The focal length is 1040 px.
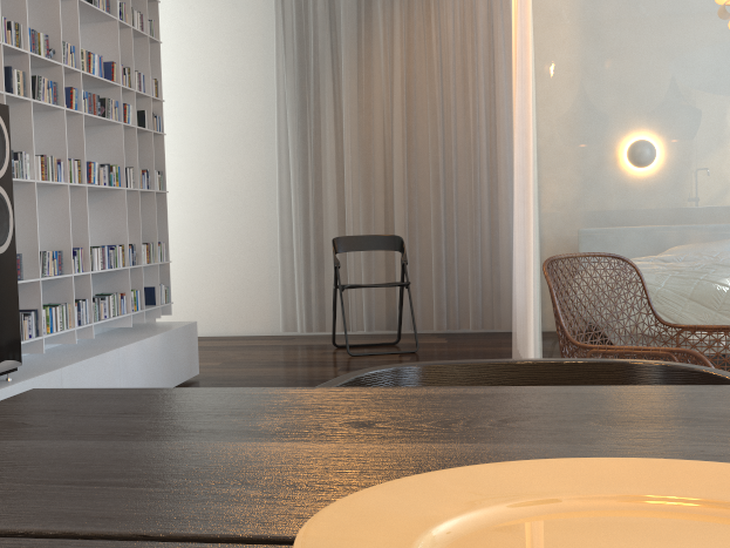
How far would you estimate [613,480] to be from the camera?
654 mm

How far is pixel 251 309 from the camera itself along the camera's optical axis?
8126 millimetres

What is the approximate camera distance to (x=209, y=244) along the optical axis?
26.7ft

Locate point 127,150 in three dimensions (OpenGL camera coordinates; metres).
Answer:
(-1.24, 0.64, -5.35)

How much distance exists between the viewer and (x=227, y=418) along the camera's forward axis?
0.95 metres

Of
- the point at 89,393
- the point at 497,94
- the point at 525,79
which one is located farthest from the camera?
the point at 497,94

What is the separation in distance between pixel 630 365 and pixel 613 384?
32 millimetres

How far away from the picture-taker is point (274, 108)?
26.3 feet

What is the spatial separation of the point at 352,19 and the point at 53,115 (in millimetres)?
3604

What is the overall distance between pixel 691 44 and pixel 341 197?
3.55 m

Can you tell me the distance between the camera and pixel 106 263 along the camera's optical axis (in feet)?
16.1

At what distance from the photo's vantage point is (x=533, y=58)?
454 cm

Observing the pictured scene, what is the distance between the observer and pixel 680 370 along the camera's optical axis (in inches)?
50.2

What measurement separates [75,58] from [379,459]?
4.21m

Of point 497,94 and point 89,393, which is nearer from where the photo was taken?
point 89,393

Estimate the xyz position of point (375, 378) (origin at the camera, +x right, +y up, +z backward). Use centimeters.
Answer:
(1, -13, -130)

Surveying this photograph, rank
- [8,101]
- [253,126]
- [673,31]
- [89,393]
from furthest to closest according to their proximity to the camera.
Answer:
[253,126] > [673,31] > [8,101] > [89,393]

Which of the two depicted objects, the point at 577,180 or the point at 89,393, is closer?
the point at 89,393

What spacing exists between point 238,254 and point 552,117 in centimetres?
403

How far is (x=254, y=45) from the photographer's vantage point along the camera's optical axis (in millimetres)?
8012

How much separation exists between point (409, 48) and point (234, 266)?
2144 millimetres

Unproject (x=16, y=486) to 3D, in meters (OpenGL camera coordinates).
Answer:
(-0.24, -0.15, -0.71)

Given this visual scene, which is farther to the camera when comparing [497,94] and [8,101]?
[497,94]
